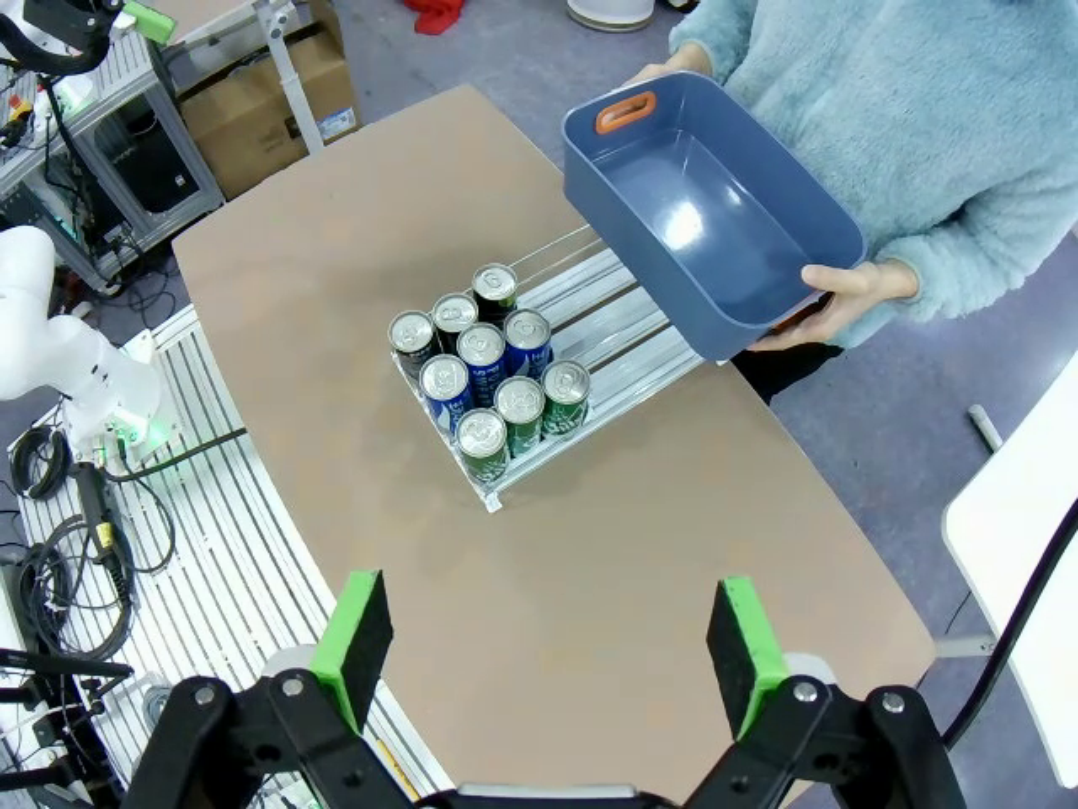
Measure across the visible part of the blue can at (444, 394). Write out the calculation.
Actual size ≈ 4.8 cm
Edge pixels: (426, 402), (469, 385)
Apparent size = sqrt((469 - 426)^2 + (402 - 385)^2) = 46 px
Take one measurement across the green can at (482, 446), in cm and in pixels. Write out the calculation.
Actual size ≈ 4.8 cm
Edge pixels: (459, 448), (506, 445)
Apparent size = sqrt((506 - 459)^2 + (448 - 445)^2) = 47 px
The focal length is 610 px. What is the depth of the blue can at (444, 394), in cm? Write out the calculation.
Depth = focal length * actual size / apparent size = 610 * 4.8 / 46 = 63.7 cm
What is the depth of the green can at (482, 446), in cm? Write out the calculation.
Depth = focal length * actual size / apparent size = 610 * 4.8 / 47 = 62.3 cm
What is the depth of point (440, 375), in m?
0.627
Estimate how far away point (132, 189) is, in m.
1.686
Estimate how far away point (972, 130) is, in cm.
40.6
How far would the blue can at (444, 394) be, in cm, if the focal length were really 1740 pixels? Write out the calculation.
Depth = focal length * actual size / apparent size = 1740 * 4.8 / 46 = 181.6 cm
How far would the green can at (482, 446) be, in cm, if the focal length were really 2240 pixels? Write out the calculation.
Depth = focal length * actual size / apparent size = 2240 * 4.8 / 47 = 228.8 cm
